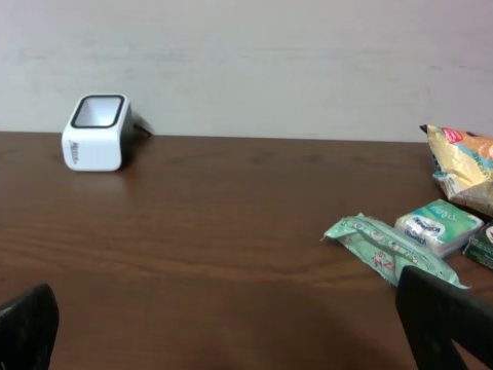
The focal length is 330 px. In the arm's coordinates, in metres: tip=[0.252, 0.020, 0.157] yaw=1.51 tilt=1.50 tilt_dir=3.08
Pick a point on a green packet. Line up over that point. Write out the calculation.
Green packet: pixel (383, 248)
Going straight down, the gripper lands: below the picture
Gap right in the picture ≈ 0.150 m
Gap up in the picture ≈ 0.170 m
Picture right, in the arm's axes = (cos(yaw), sin(yaw)) = (cos(1.51), sin(1.51)) = (0.061, 0.998)
Picture up, in the arm's axes = (-sin(yaw), cos(yaw)) = (-0.998, 0.061)
Move = gap right × picture right + gap up × picture up = 0.150 × (0.061, 0.998) + 0.170 × (-0.998, 0.061) = (-0.161, 0.160) m
Target = tip + move = (0.252, 0.020) + (-0.161, 0.160) = (0.091, 0.180) m
Distance to move = √((-0.161)² + 0.160²) = 0.227 m
Lined up to begin with (within 0.02 m)? 0.227 ≥ 0.02, so no
